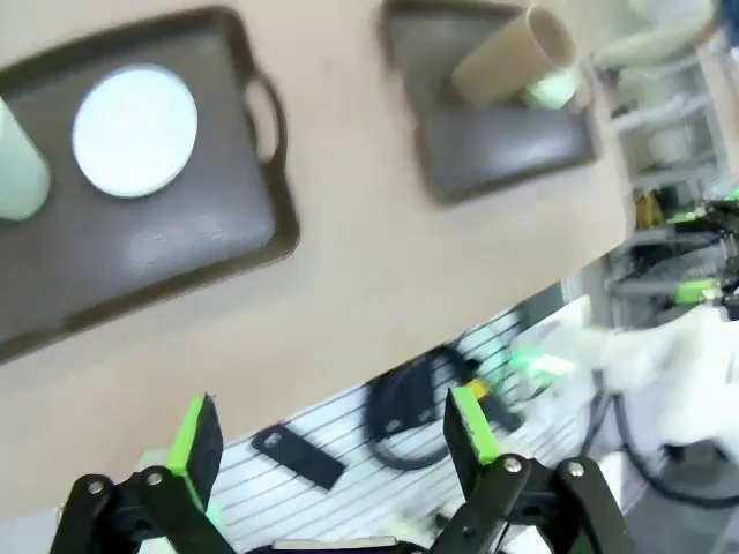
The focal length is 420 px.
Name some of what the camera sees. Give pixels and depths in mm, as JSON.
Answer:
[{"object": "blue bowl", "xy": [135, 129], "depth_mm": 312}]

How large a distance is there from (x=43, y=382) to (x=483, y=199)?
1.873 ft

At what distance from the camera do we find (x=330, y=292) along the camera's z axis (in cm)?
45.7

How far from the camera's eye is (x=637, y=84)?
2112mm

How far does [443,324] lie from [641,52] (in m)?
2.197

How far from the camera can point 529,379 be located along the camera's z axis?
77.1 centimetres

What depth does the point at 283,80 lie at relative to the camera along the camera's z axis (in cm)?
42.6

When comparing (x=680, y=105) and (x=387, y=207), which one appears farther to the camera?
(x=680, y=105)

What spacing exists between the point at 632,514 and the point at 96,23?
3811mm

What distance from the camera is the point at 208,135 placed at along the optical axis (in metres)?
0.392

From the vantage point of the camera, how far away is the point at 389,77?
482 millimetres

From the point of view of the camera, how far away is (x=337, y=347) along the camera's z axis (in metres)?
0.462

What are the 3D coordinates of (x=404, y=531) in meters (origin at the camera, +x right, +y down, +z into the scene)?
(0.074, 0.418, 0.626)

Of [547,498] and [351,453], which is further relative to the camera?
[351,453]

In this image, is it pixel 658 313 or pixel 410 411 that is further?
pixel 658 313

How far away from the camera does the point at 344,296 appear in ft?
1.524

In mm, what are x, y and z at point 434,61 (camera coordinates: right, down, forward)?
(100, -304, 509)

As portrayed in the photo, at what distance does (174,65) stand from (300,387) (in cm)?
37.6
